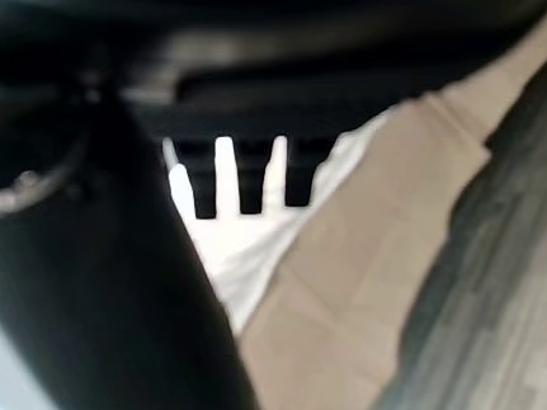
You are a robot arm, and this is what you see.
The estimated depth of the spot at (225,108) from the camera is 6.2 centimeters.
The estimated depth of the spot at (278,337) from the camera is 62.1 centimeters.
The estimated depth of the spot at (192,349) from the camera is 6.5 centimeters.
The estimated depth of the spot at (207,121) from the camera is 6.5 centimeters.
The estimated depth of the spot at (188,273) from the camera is 6.6 centimeters.
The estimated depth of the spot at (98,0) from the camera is 4.6 centimeters.
